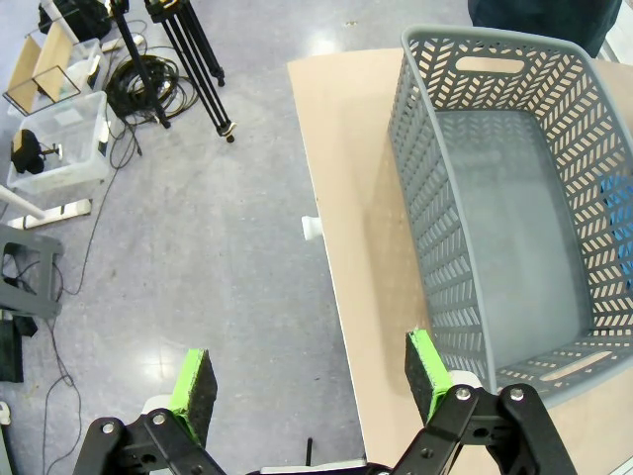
I wonder if the spot at pixel <459, 118> is further away from the camera than the spot at pixel <149, 291>.
A) Yes B) No
Answer: B) No
How far from the camera would you say the spot at pixel <48, 167> is?
A) 1.34m B) 0.65m C) 2.76m D) 5.68m
Answer: A) 1.34m
What's the camera's distance to the spot at pixel <29, 343>?
A) 9.80m B) 1.13m C) 2.32m D) 4.77m
Answer: B) 1.13m
Need depth of the spot at pixel <32, 273> from the camera.
A) 1.22m B) 0.73m C) 2.02m
Answer: A) 1.22m
